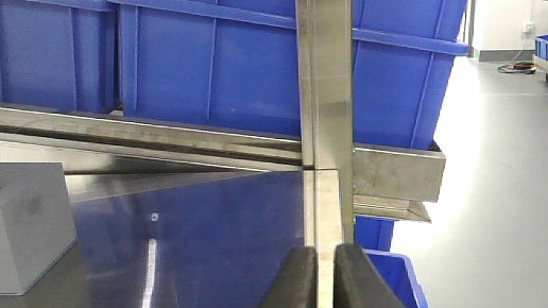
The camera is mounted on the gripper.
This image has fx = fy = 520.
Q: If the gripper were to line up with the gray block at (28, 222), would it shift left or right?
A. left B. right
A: A
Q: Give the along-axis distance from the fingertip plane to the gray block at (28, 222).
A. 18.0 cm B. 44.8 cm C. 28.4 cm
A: C
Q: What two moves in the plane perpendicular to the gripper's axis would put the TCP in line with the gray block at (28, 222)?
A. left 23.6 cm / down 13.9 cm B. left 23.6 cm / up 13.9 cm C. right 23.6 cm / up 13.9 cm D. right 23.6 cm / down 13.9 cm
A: A
